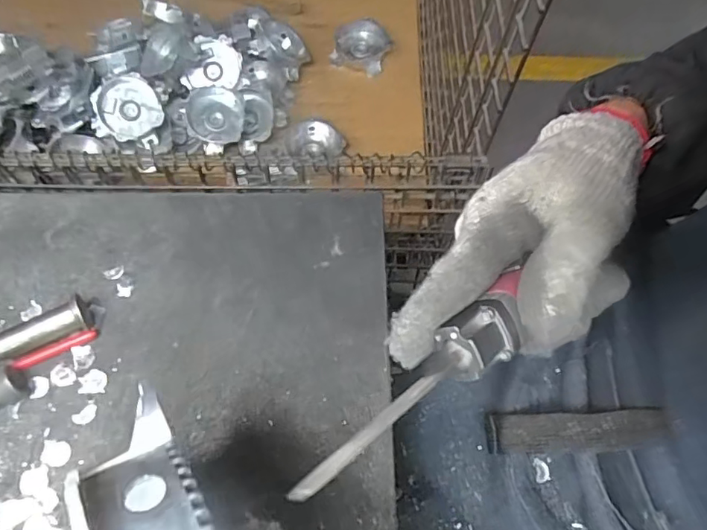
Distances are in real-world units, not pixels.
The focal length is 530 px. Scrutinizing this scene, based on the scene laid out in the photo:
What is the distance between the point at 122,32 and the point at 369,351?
1.130 m

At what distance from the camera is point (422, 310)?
0.232 meters

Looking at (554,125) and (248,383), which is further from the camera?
(248,383)

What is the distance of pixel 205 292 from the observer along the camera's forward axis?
1.234 ft

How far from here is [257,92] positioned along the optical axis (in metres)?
1.204

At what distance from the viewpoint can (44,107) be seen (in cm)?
105.0

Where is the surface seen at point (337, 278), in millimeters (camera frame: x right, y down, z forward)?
(-12, 10, 382)

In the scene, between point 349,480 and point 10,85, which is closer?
point 349,480

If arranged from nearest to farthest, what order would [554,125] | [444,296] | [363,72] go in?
[444,296]
[554,125]
[363,72]

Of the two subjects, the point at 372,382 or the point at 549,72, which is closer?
the point at 372,382

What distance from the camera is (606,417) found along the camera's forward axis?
1.059 ft

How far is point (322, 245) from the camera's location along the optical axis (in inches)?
15.42

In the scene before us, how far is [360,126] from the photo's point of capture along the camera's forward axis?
126.4cm

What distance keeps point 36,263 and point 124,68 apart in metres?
0.895

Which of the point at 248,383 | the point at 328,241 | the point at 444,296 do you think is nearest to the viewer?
the point at 444,296

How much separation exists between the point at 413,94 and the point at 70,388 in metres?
1.134

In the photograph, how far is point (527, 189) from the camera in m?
0.269

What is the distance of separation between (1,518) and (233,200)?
258 millimetres

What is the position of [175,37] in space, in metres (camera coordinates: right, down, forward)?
(-0.404, -0.514, 1.173)

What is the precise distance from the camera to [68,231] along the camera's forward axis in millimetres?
393

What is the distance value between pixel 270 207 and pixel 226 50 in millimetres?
911

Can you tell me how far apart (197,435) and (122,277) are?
131 millimetres

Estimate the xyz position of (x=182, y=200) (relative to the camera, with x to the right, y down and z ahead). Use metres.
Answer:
(-0.134, -0.050, 0.404)
